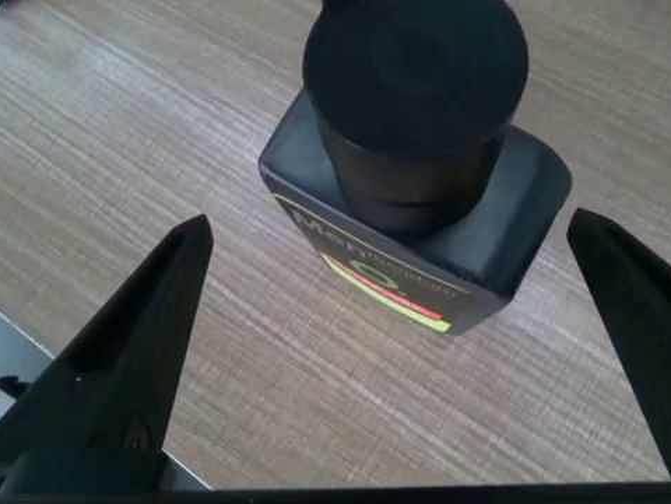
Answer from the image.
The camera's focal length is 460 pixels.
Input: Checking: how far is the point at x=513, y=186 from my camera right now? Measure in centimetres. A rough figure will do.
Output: 9 cm
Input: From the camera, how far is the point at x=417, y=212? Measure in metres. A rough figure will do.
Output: 0.08 m
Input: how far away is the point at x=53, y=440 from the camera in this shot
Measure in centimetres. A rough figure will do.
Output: 6 cm
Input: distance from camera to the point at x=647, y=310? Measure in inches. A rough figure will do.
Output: 3 in
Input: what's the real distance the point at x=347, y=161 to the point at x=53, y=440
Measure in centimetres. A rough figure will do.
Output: 6 cm
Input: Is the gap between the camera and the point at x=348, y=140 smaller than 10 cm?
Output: Yes
